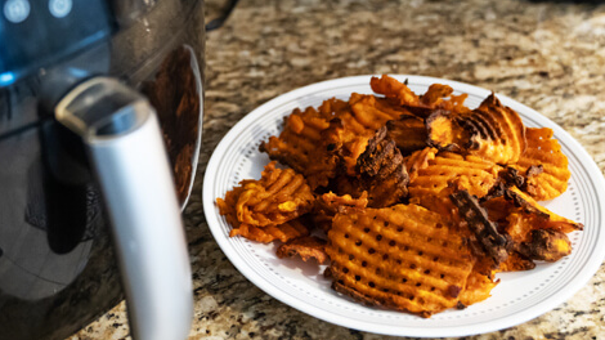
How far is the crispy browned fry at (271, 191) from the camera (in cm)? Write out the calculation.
Endpoints: (222, 213), (301, 174)
Actual size ~ 7.4 cm
Apparent size = sqrt((301 - 222)**2 + (213 - 174)**2) = 88 px
Focal length ~ 800 px
Distance from the camera = focal length * actual size / apparent size = 800 * 7.4 / 88 = 67.3 cm
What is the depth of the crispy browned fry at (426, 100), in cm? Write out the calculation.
Endpoints: (374, 92), (467, 107)
Actual size ~ 9.0 cm
Apparent size = sqrt((467 - 374)**2 + (107 - 92)**2) = 94 px
Distance from the camera = focal length * actual size / apparent size = 800 * 9.0 / 94 = 76.6 cm
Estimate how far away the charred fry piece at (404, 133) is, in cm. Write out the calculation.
Endpoints: (403, 116), (414, 151)
Actual size ~ 3.3 cm
Apparent size = sqrt((414 - 403)**2 + (151 - 116)**2) = 37 px
Distance from the camera = focal length * actual size / apparent size = 800 * 3.3 / 37 = 71.4 cm
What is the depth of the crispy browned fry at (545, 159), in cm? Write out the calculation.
Endpoints: (542, 127), (542, 201)
Actual size ~ 6.5 cm
Apparent size = 201 - 127 = 74 px
Distance from the camera = focal length * actual size / apparent size = 800 * 6.5 / 74 = 70.3 cm
